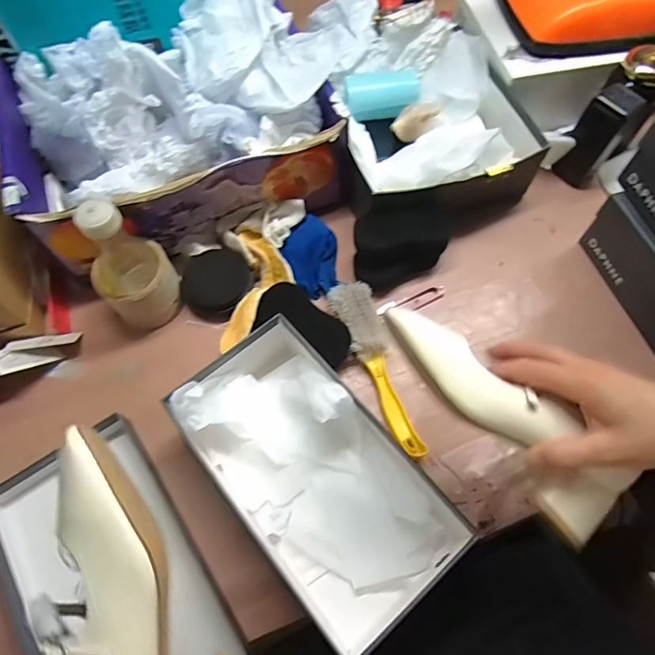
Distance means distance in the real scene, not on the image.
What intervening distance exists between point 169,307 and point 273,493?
0.273m

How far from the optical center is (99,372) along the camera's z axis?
576mm

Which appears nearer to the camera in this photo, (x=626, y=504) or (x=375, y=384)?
(x=375, y=384)

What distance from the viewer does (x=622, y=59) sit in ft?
2.023

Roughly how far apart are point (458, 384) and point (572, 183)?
1.655 ft

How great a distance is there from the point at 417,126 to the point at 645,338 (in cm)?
40.9

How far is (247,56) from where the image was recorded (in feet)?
1.773

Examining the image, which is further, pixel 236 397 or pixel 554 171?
pixel 554 171

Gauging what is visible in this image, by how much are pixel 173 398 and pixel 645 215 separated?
57.1 cm

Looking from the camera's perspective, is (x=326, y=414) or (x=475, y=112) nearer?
(x=326, y=414)

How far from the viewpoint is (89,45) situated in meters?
0.576

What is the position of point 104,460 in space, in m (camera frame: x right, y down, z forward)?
(-0.136, 0.081, 0.281)

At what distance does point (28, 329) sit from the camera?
590mm

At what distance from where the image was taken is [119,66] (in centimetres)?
53.9

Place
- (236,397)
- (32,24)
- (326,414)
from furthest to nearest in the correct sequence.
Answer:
(32,24) → (236,397) → (326,414)

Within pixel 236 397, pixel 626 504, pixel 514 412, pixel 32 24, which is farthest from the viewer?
pixel 626 504

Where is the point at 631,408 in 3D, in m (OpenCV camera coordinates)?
(0.201, 0.054, 0.304)

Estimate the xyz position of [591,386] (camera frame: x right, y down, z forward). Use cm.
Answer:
(18.3, 4.1, 31.9)

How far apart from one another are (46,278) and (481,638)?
653 millimetres

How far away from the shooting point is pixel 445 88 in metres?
0.698

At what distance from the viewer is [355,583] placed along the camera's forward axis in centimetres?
46.3

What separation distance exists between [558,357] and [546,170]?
1.530 feet

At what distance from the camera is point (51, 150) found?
1.994ft
